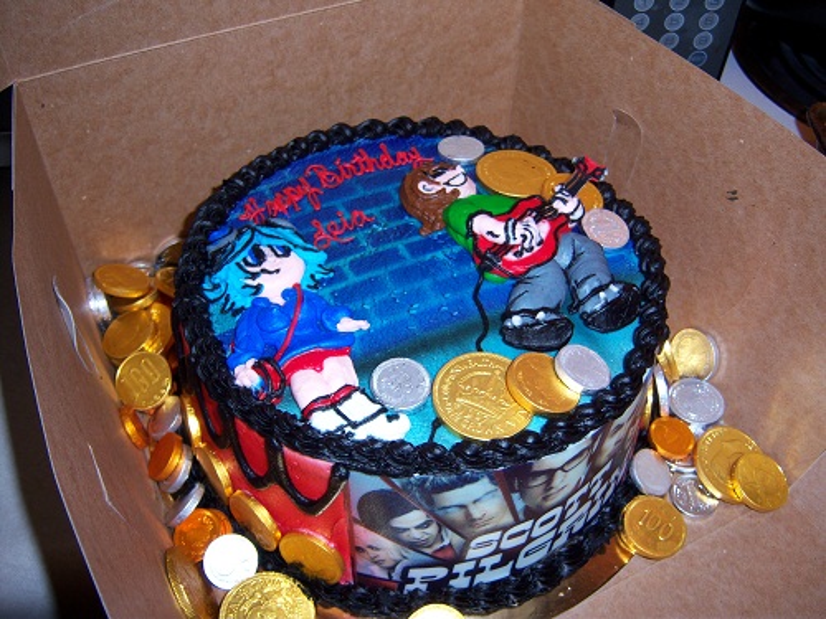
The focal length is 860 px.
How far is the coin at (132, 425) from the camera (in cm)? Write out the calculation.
Edge pixels: (121, 406), (144, 449)
Real size ≈ 2.3 cm
Apparent size = √((144 - 121)² + (449 - 406)²) = 49 px
Distance = focal length × real size / apparent size = 860 × 2.3 / 49 = 40.4 cm
